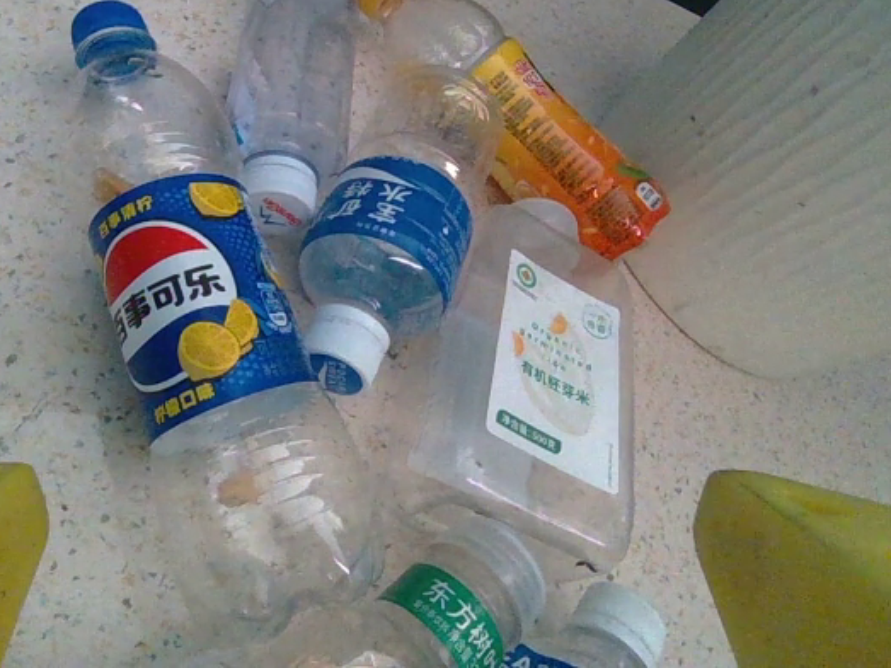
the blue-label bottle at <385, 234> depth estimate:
24.2 cm
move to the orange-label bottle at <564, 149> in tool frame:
9.9 cm right, 3.2 cm down, 26.3 cm forward
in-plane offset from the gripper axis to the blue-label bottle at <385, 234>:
0.6 cm right, 3.0 cm down
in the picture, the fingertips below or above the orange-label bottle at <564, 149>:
below
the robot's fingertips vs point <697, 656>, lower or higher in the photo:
higher
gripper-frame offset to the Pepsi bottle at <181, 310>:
5.6 cm left, 3.1 cm down, 10.0 cm forward
